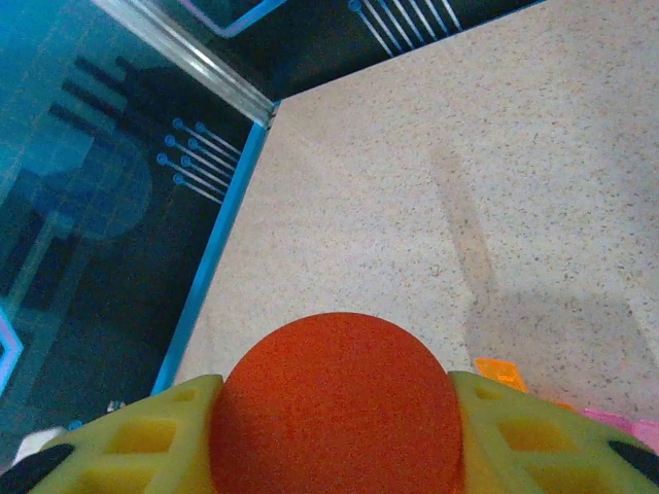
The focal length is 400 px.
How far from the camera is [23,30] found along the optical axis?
56.1cm

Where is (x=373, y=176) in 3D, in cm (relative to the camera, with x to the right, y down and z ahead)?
(5.4, -9.5, 51.3)

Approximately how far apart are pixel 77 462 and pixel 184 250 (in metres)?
0.71

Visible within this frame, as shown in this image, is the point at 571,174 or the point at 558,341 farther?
the point at 571,174

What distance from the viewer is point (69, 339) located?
60.3cm

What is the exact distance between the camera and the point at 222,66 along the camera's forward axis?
744 millimetres

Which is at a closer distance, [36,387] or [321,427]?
[321,427]

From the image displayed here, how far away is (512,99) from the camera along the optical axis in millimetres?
417

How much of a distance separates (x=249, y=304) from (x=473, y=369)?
0.34 m

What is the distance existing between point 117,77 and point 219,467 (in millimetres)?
735

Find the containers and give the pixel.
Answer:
(500, 374)

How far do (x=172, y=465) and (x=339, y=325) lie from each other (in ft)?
0.13

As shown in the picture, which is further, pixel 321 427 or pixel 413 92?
pixel 413 92

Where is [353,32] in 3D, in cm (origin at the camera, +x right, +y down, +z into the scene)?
(3.3, -32.1, 58.8)

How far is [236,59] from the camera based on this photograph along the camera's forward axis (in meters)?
0.73

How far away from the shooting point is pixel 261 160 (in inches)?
28.78

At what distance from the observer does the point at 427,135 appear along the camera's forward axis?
0.48 metres

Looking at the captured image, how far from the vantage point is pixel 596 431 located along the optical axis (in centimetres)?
6.8
